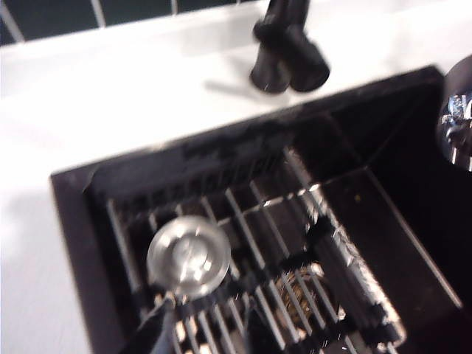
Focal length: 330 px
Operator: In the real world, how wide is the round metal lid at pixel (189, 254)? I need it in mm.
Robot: about 84 mm
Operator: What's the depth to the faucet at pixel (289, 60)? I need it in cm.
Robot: about 29.0 cm
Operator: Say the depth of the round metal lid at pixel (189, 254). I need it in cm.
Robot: about 34.8 cm
